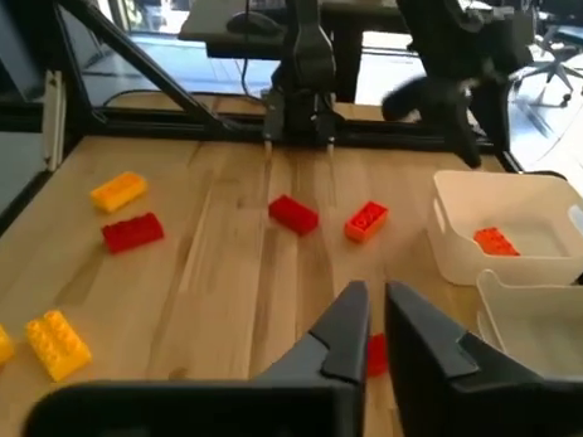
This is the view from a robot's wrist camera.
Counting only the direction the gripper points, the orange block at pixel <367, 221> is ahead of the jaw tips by 0.421 m.
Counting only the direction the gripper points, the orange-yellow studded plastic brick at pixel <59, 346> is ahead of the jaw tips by 0.211 m.
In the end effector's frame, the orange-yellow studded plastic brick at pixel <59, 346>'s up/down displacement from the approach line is 0.175 m down.
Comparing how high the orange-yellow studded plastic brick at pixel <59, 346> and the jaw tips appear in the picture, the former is lower.
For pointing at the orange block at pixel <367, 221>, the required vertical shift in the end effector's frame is down.
